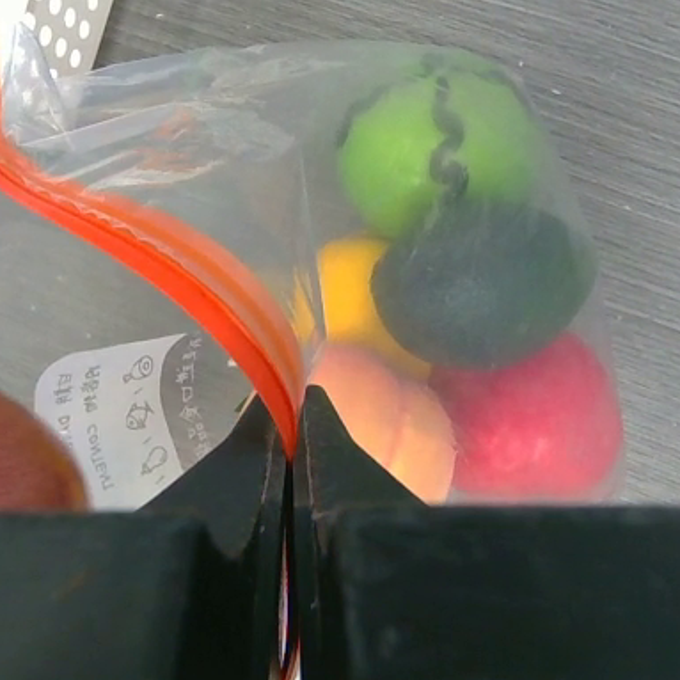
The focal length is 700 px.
breadth of the bright green fruit seen at 450,132 ... 6 cm
length estimate for the bright green fruit seen at 450,132 ... 10 cm
viewer distance to the bright green fruit seen at 450,132 ... 34 cm
